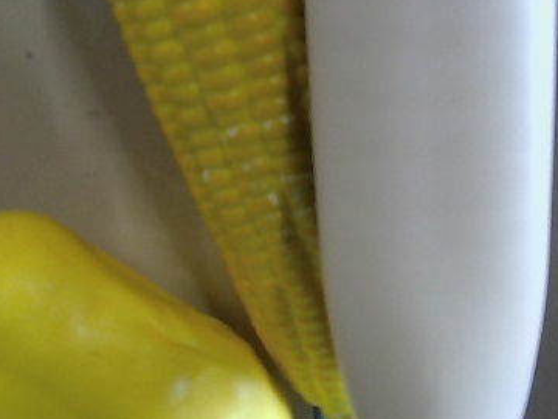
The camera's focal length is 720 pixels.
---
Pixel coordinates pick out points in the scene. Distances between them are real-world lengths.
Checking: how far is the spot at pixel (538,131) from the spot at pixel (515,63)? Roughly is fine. About 11 millimetres, straight-line.
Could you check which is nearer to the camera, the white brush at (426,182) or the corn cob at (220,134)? The white brush is nearer.
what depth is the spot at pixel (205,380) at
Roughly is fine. Its depth is about 158 millimetres.
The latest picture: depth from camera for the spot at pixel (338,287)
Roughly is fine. The depth is 114 millimetres.
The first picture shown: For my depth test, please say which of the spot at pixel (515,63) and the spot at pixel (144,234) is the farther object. The spot at pixel (144,234) is farther.
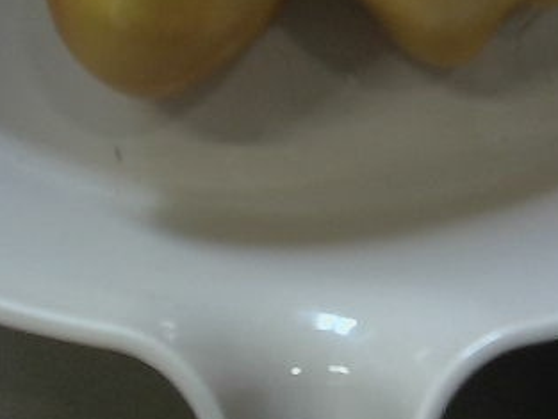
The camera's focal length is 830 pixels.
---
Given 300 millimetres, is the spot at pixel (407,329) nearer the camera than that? yes
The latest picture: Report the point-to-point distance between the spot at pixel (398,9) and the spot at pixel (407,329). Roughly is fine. Close to 55 millimetres.
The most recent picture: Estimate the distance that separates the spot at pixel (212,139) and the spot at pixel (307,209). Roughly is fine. My estimate is 25 millimetres.
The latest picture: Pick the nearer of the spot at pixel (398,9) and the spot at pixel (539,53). The spot at pixel (398,9) is nearer the lens.
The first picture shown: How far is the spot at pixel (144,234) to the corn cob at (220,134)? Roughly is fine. Close to 71 millimetres.
